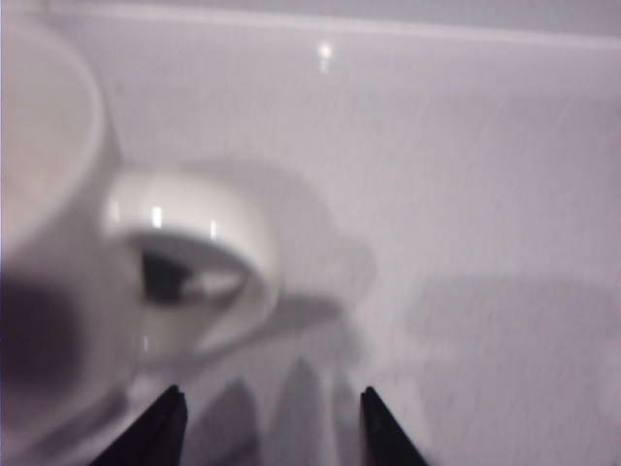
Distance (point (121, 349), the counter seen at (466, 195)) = 7 inches
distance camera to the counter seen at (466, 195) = 9 inches
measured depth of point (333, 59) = 11 inches
